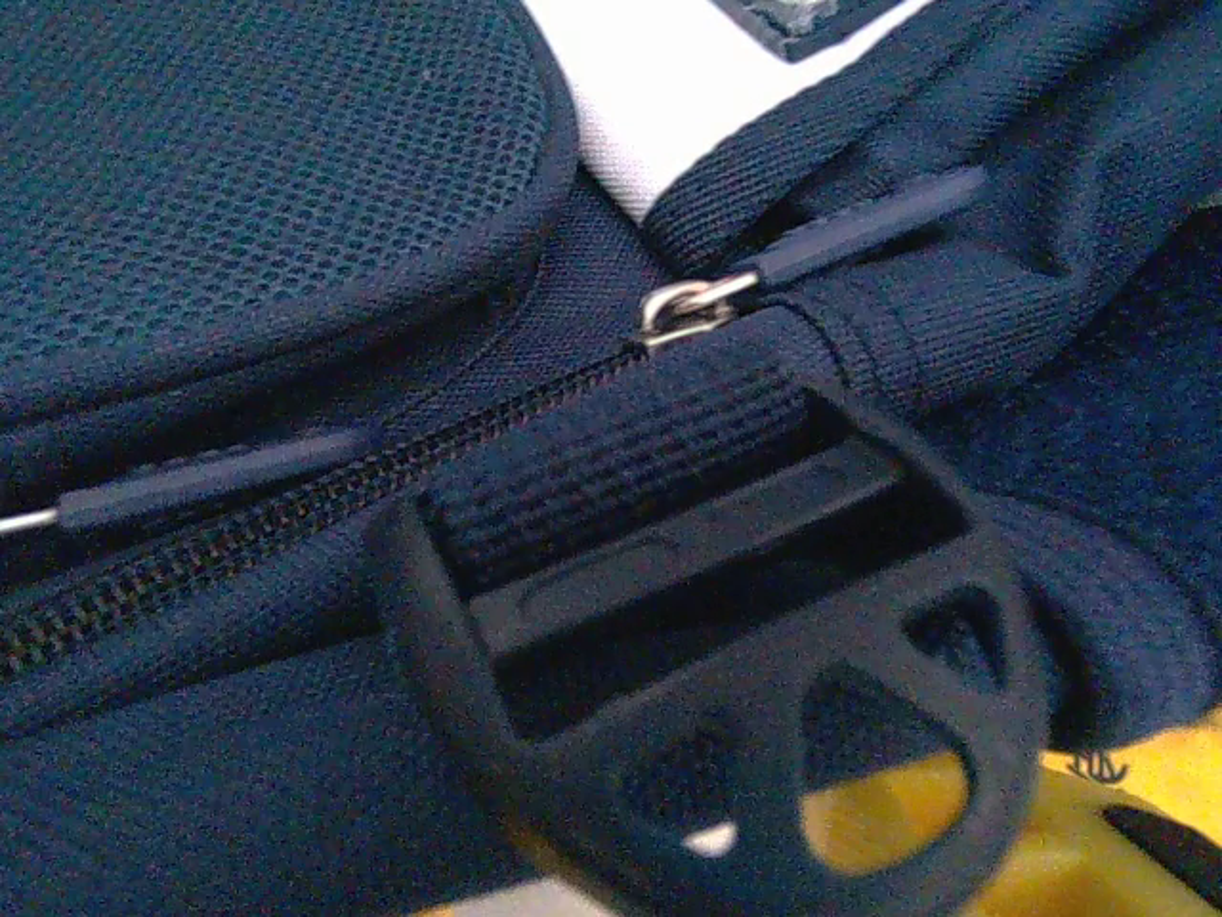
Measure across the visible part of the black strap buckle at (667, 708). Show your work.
Real span ≈ 5.2 cm
Edges: (461, 762), (1026, 616)
Apparent span = √((1026 − 461)² + (762 − 616)²) = 584 px
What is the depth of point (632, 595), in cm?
6.9
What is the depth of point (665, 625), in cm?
7.3
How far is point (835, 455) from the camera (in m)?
0.079
